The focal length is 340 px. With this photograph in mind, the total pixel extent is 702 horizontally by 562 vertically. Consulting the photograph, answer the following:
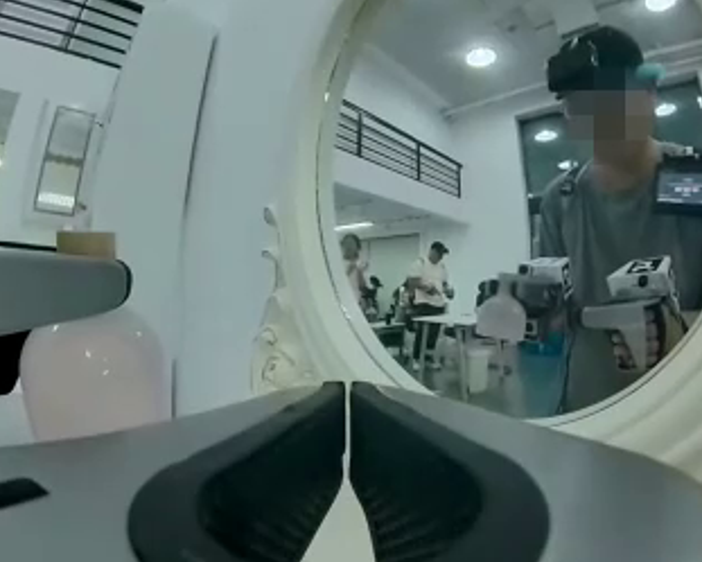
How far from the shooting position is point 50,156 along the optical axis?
126.8 centimetres

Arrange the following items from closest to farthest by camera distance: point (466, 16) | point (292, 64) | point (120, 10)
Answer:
point (466, 16), point (292, 64), point (120, 10)

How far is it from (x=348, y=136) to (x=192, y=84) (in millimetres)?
763

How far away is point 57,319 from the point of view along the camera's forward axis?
4.27 inches

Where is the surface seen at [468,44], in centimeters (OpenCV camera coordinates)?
(12.8, -24.7, 29.6)

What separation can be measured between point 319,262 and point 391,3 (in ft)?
1.210

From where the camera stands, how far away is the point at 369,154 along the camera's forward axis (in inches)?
15.60

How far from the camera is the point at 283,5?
0.577 meters

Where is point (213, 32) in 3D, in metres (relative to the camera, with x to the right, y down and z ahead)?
(-0.460, -0.800, 0.881)

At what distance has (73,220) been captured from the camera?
54.49 inches

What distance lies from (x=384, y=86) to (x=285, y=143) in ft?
0.535

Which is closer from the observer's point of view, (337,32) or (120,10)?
(337,32)

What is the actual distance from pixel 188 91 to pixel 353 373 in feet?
3.160

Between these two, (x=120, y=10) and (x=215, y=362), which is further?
(x=120, y=10)

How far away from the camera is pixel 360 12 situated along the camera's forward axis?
389 millimetres

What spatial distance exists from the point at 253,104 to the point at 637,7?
2.168 feet

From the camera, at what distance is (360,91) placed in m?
0.410

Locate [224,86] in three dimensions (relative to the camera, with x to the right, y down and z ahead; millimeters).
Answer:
(-338, -502, 768)

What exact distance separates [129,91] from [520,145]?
38.51 inches

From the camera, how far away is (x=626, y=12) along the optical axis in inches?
7.20

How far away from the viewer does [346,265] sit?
412 mm

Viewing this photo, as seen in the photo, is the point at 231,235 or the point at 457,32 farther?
the point at 231,235

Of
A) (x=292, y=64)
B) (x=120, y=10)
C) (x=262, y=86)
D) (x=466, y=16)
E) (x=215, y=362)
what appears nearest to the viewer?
(x=466, y=16)
